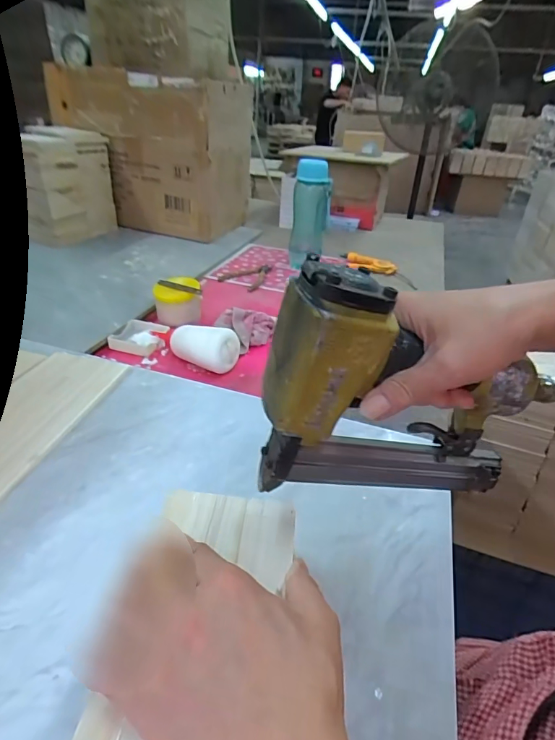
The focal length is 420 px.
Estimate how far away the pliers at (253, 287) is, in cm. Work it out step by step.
Edges: (217, 281), (272, 270)
Physical size parallel to the image plane ≈ 12.7 cm
Size in pixels = √((272 - 217)² + (281 - 270)²) = 56 px
Distance = focal length · physical size / size in pixels = 420 · 12.7 / 56 = 95.2 cm
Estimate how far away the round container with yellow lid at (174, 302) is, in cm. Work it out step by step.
Edges: (177, 276), (177, 327)
Physical size parallel to the image plane ≈ 9.1 cm
Size in pixels = 327 - 276 = 51 px
Distance = focal length · physical size / size in pixels = 420 · 9.1 / 51 = 74.9 cm
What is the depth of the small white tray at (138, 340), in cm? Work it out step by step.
Edges: (113, 333), (164, 345)
Physical size parallel to the image plane ≈ 8.5 cm
Size in pixels = √((164 - 113)² + (345 - 333)²) = 52 px
Distance = focal length · physical size / size in pixels = 420 · 8.5 / 52 = 68.7 cm
